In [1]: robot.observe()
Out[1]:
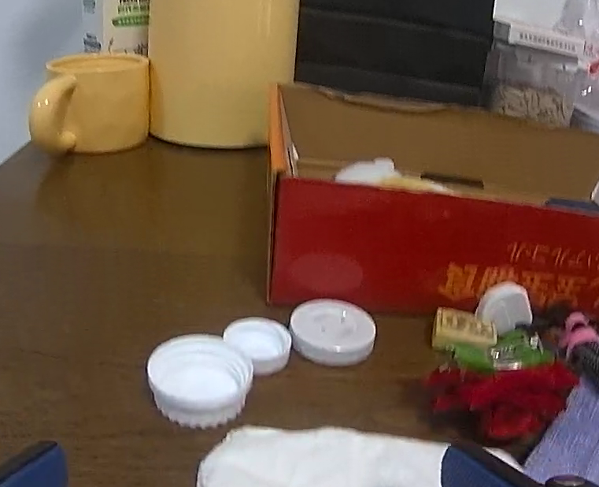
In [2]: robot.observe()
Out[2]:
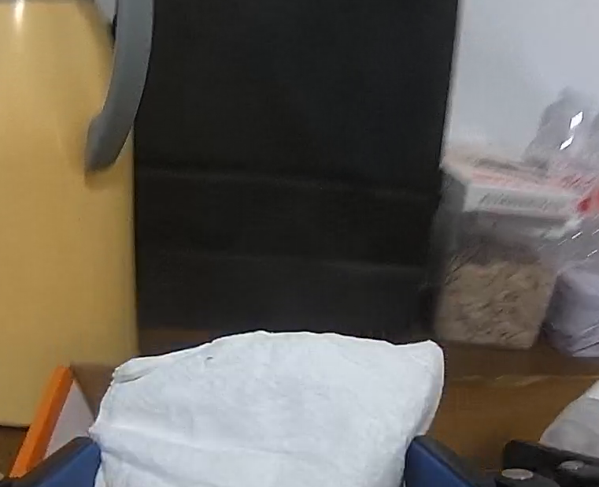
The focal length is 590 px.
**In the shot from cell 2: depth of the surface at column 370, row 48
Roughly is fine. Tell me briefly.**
About 0.42 metres.

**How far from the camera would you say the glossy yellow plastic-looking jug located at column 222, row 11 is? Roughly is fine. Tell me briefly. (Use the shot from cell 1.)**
Somewhere near 0.48 metres.

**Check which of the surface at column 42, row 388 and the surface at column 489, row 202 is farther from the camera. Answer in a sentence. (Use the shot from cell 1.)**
It's the surface at column 489, row 202.

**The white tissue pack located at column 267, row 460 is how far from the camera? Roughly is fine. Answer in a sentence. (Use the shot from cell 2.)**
It's roughly 0.13 metres from the lens.

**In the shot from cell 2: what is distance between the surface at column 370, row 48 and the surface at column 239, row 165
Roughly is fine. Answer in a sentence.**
They're about 0.13 metres apart.

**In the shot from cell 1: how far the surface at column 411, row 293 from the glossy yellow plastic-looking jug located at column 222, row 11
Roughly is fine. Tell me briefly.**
0.31 metres

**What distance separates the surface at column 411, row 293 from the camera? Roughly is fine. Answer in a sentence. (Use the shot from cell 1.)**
I'd estimate 0.30 metres.

